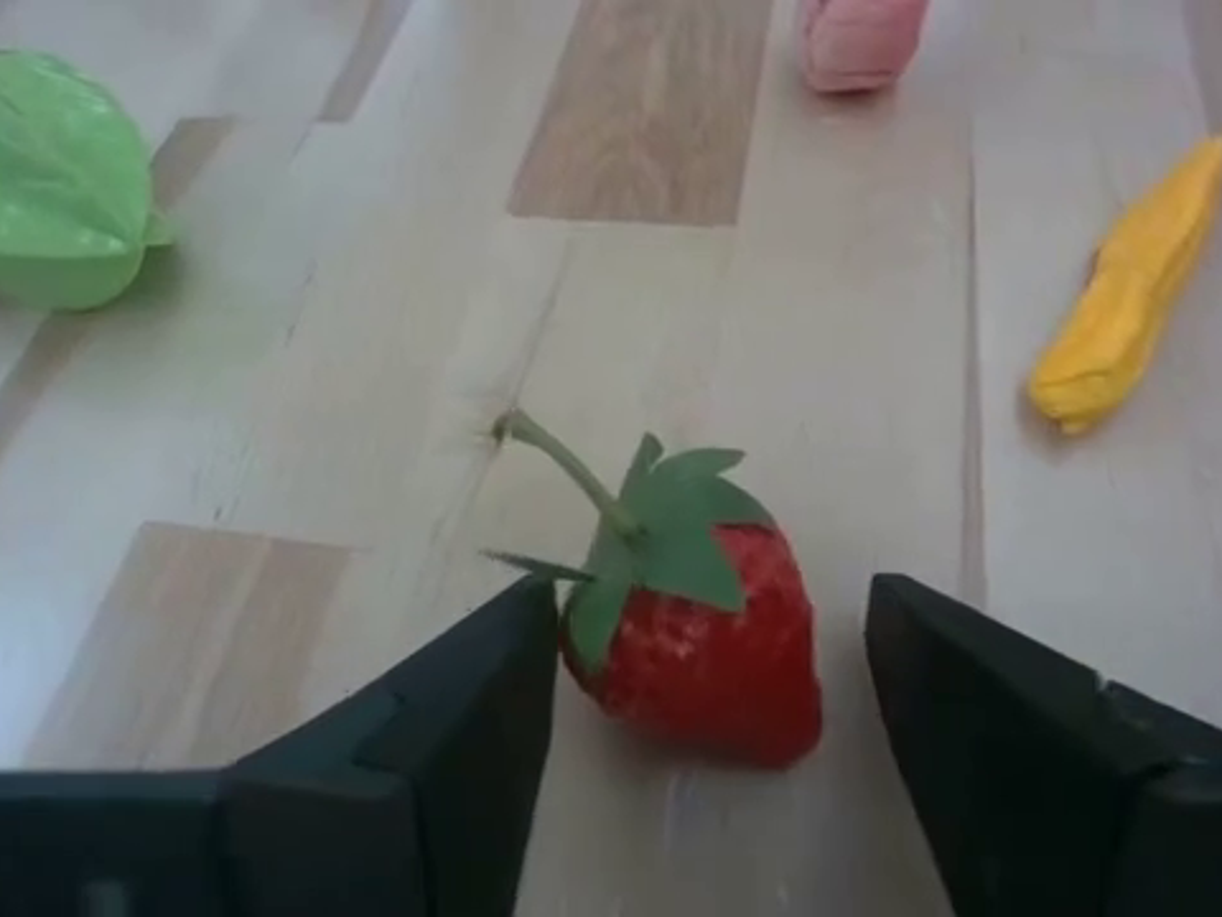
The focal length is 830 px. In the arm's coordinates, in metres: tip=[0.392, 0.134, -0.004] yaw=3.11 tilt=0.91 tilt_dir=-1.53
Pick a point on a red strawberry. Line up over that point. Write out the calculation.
Red strawberry: at (696, 635)
Spot straight below the gripper: (714, 608)
Error right in the picture: about -0.003 m
Error up in the picture: about -0.007 m
Picture right, in the arm's axes = (cos(yaw), sin(yaw)) = (cos(3.11), sin(3.11)) = (-1.000, 0.032)
Picture up, in the arm's axes = (-sin(yaw), cos(yaw)) = (-0.032, -1.000)
Move = error right * picture right + error up * picture up = -0.003 * (-1.000, 0.032) + (-0.007) * (-0.032, -1.000) = (0.003, 0.007) m
Target = tip + move = (0.392, 0.134) + (0.003, 0.007) = (0.395, 0.141) m
Length of the move = sqrt(0.003^2 + 0.007^2) = 0.008 m
Lined up before the move (within 0.02 m)? 0.008 < 0.02, so yes
